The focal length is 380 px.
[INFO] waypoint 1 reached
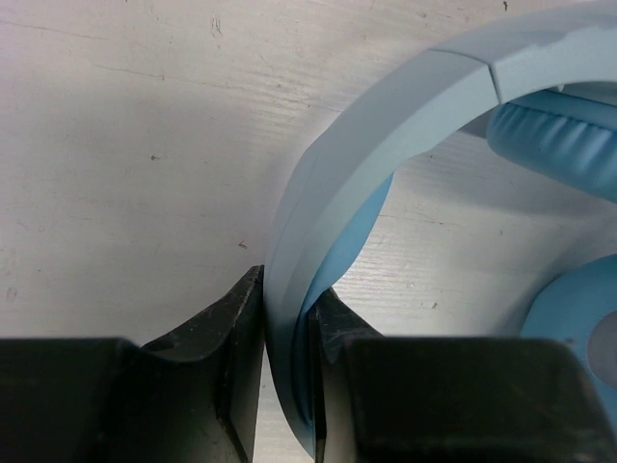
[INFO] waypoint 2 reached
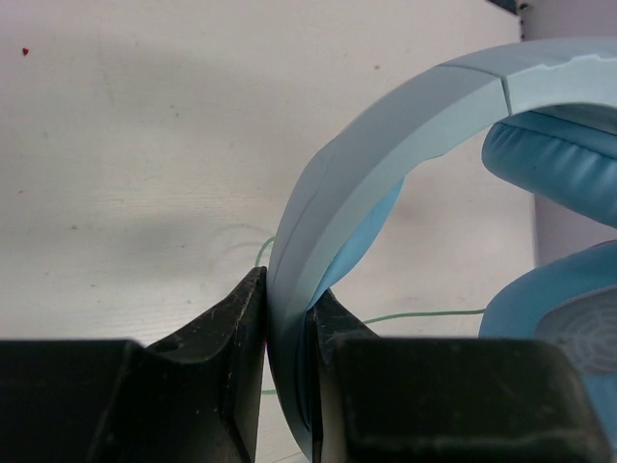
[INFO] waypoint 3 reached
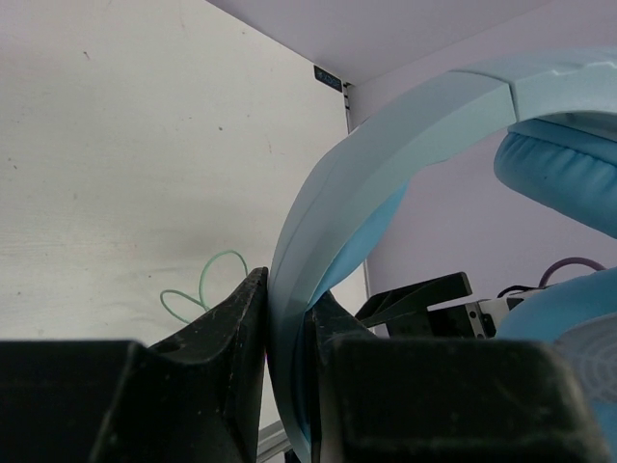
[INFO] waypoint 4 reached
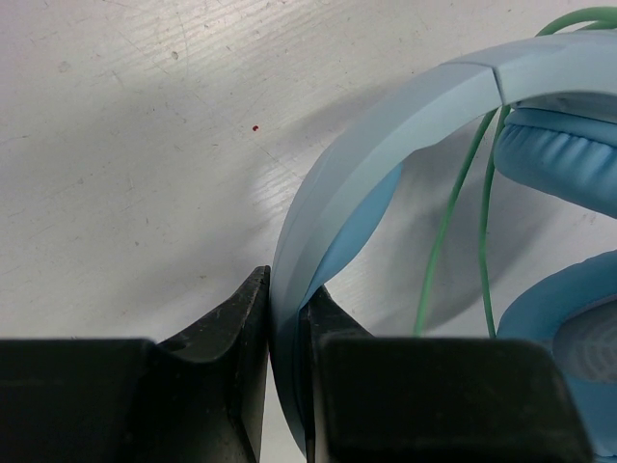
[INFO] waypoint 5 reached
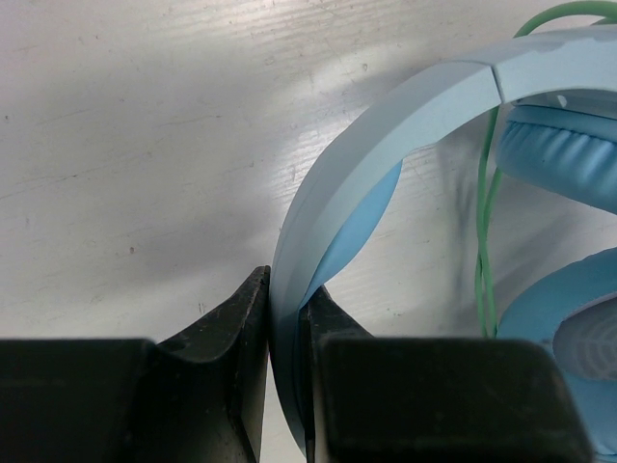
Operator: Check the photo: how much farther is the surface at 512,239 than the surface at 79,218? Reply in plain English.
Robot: The surface at 512,239 is 55 millimetres farther back.
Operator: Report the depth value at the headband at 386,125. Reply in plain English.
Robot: Somewhere near 92 millimetres.
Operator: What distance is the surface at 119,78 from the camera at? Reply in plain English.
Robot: That's 145 millimetres.
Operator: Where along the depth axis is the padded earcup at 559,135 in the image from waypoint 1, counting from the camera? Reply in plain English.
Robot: Maybe 109 millimetres.
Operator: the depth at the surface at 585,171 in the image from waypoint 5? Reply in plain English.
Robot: Looks like 104 millimetres.
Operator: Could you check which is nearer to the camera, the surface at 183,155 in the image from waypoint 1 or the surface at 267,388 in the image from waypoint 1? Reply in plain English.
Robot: Pretty sure it's the surface at 183,155 in the image from waypoint 1.
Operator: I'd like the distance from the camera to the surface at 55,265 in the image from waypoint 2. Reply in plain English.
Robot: The depth is 313 millimetres.
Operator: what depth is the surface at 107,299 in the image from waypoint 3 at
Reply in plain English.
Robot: That's 442 millimetres.
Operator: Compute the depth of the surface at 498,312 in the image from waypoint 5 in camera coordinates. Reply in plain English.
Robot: That's 239 millimetres.
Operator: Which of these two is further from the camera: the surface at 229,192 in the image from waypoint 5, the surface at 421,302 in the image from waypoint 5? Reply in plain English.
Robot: The surface at 421,302 in the image from waypoint 5, I'd say.
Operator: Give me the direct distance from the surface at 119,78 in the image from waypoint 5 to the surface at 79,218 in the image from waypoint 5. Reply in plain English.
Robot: Looks like 62 millimetres.
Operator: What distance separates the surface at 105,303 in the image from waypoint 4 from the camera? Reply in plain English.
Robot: Somewhere near 178 millimetres.
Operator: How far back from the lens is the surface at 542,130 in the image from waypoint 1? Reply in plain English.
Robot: 113 millimetres from the camera.
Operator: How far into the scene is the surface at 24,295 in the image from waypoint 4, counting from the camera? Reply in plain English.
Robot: Roughly 165 millimetres.
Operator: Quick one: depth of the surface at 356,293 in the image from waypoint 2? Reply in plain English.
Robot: I'd say 480 millimetres.
